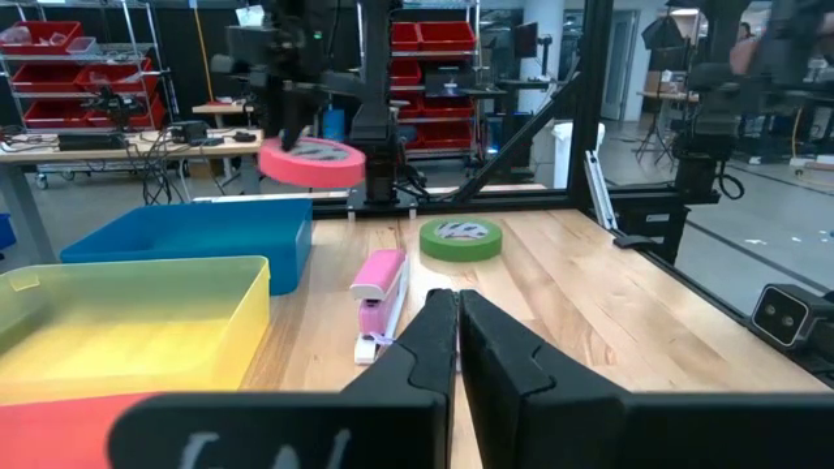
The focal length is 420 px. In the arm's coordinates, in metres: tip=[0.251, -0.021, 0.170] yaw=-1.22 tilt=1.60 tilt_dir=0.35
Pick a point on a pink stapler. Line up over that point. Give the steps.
Pink stapler: at (381, 282)
Going straight down, the gripper lands: below the picture
Error right in the picture ≈ -0.043 m
Error up in the picture ≈ 0.219 m
Picture right, in the arm's axes = (cos(yaw), sin(yaw)) = (cos(-1.22), sin(-1.22)) = (0.344, -0.939)
Picture up, in the arm's axes = (-sin(yaw), cos(yaw)) = (0.939, 0.344)
Move = error right × picture right + error up × picture up = -0.043 × (0.344, -0.939) + 0.219 × (0.939, 0.344) = (0.191, 0.116) m
Target = tip + move = (0.251, -0.021) + (0.191, 0.116) = (0.442, 0.095) m
Length of the move = √(0.191² + 0.116²) = 0.223 m
Already lined up (within 0.02 m)? 0.223 ≥ 0.02, so no
